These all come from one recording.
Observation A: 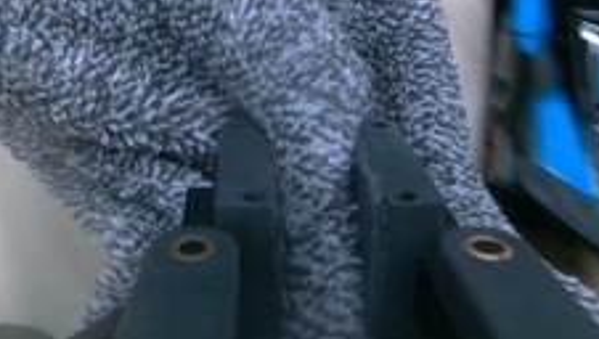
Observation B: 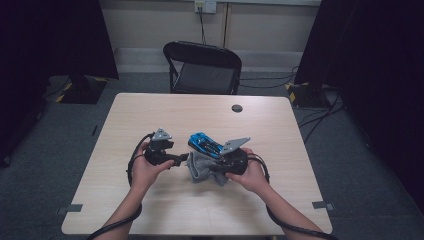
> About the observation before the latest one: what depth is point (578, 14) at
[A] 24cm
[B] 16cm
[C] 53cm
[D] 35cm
[B]
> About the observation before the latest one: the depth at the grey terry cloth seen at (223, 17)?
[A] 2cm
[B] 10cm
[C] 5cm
[B]
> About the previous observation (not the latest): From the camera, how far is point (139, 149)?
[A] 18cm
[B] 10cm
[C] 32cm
[B]
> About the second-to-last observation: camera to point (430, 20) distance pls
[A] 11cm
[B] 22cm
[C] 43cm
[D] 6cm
[A]
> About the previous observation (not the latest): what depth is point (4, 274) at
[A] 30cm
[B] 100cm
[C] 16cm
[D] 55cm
[C]
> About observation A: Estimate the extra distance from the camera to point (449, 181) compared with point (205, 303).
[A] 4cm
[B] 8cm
[A]
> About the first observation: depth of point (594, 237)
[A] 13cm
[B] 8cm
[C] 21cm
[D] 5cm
[A]
